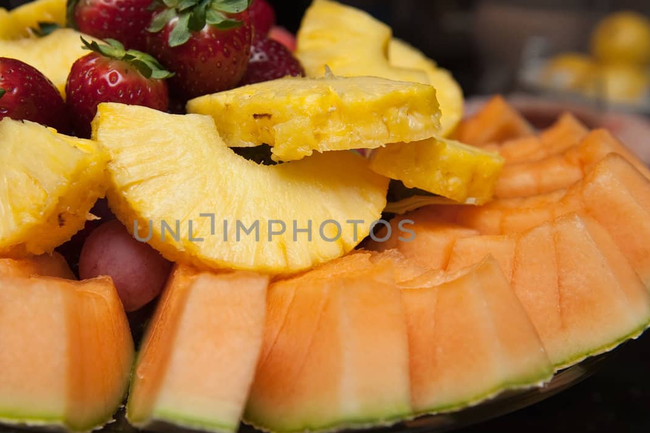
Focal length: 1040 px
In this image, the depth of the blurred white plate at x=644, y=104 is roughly eighty-seven centimetres.
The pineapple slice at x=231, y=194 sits thirty-two centimetres from the camera.
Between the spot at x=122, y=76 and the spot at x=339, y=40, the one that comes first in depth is the spot at x=122, y=76.
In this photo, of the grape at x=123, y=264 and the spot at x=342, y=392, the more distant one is the grape at x=123, y=264.
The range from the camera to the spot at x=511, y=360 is twenty-nine centimetres.
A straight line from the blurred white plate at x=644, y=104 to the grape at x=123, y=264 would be sixty-six centimetres long.
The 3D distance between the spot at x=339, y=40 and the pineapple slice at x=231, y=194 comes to thirteen centimetres.
